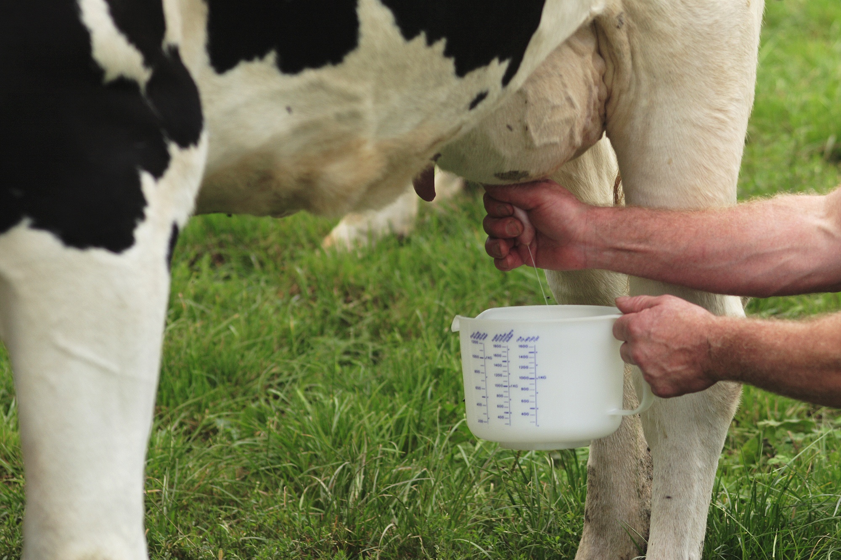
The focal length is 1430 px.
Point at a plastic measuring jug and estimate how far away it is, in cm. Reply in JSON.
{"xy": [543, 376], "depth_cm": 147.4}
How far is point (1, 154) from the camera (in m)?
1.111
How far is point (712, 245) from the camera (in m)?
1.559
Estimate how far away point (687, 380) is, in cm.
147.7
